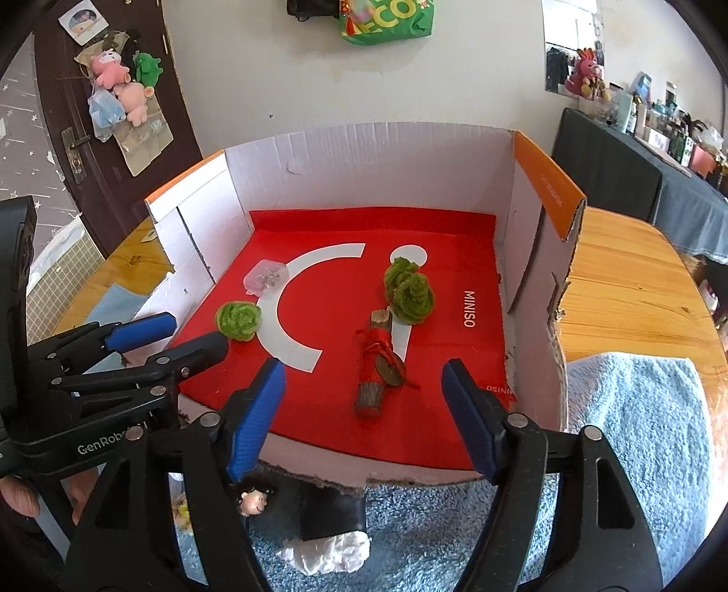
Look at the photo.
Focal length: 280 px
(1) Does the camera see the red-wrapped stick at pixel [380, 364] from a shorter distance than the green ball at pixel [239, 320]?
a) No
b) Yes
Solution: b) Yes
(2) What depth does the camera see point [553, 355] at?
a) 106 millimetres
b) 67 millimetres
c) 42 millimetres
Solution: a) 106 millimetres
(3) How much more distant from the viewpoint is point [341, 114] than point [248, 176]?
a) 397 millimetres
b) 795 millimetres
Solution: b) 795 millimetres
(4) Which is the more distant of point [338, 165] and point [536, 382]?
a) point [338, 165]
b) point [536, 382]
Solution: a) point [338, 165]
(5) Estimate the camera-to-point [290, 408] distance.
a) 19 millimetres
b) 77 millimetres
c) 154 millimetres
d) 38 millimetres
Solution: c) 154 millimetres
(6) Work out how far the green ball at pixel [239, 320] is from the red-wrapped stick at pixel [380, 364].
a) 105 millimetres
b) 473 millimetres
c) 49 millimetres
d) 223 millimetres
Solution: a) 105 millimetres
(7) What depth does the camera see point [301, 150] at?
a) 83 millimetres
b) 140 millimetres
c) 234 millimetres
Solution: c) 234 millimetres
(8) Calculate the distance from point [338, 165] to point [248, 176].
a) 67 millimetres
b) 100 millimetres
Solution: b) 100 millimetres
